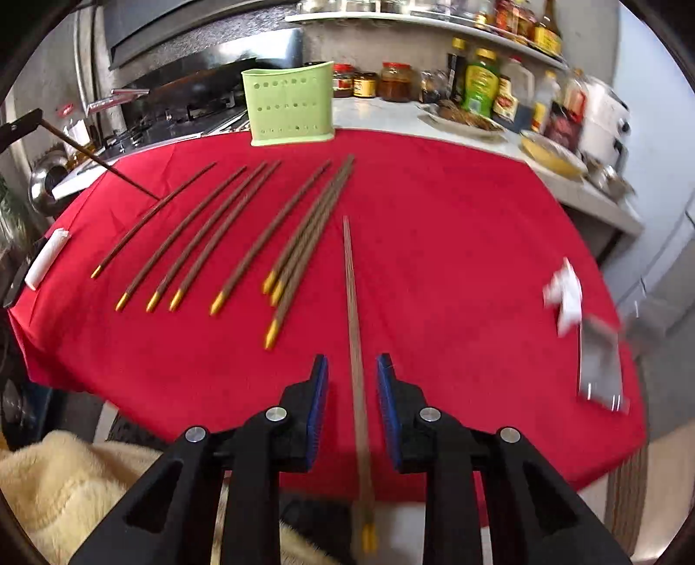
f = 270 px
more remote of the point at column 243, row 304 and the point at column 450, row 213:
point at column 450, row 213
more remote of the point at column 297, row 427 and the point at column 172, row 307:
point at column 172, row 307
est. distance the point at column 450, row 213 to the point at column 130, row 360 (cm):
33.4
